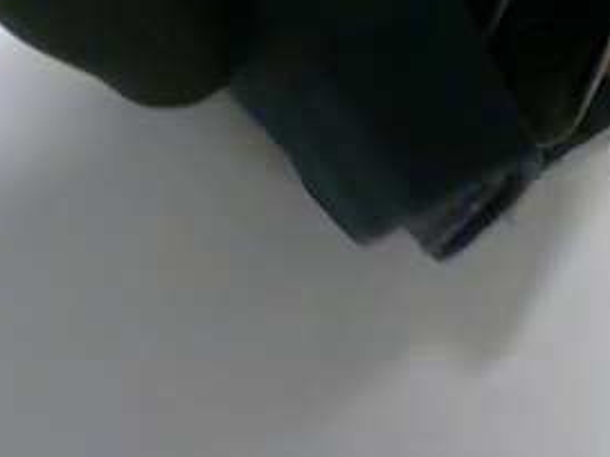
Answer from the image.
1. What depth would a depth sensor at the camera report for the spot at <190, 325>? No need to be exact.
Somewhere near 15 centimeters.
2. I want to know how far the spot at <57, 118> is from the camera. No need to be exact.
Roughly 15 centimeters from the viewpoint.
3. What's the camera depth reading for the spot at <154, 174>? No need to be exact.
About 15 centimeters.
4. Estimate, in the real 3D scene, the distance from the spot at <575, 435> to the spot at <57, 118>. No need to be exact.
Straight line: 11 centimeters.
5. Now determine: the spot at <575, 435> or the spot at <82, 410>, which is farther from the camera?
I think the spot at <575, 435>.
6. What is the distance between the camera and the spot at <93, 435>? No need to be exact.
14 centimeters.
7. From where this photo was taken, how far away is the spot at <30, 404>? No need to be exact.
I'd say 14 centimeters.
